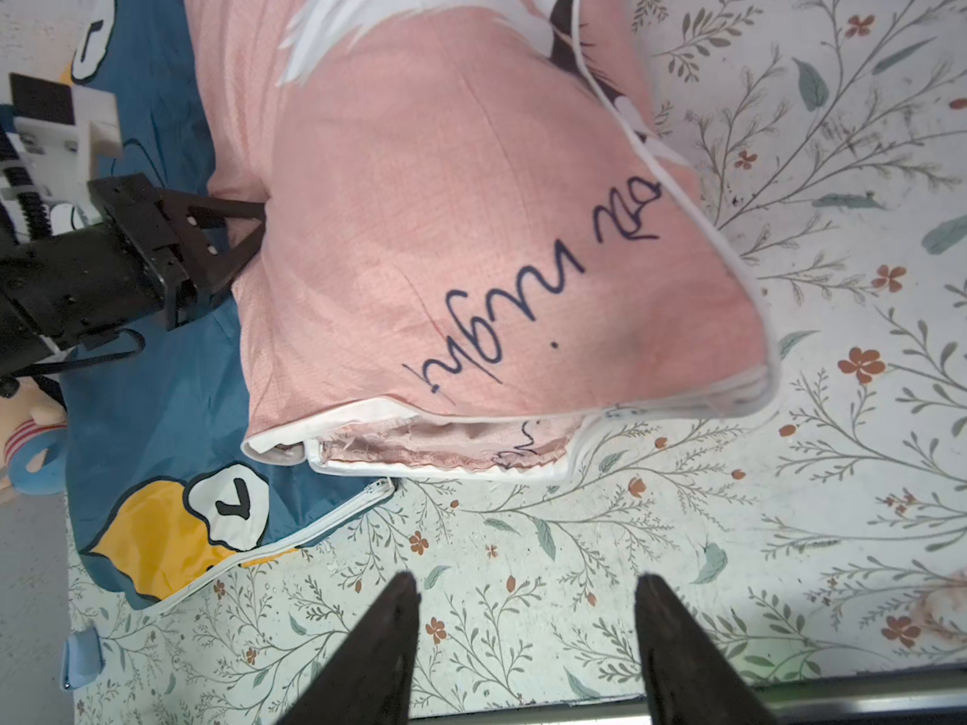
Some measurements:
**How far left or right should I steer the arm to line up with the pink fabric at (443, 156)?
1. left: 3.2 cm
2. right: 3.2 cm**
1

**To point directly at the pink fabric at (443, 156), which way does the arm need to shift in the wrist camera view, upward or downward?
1. up
2. down**
1

**how far is the pink fabric at (443, 156) in front of gripper along the direction its pointing
1. 10.4 cm
2. 4.9 cm
3. 1.1 cm
4. 2.3 cm**
1

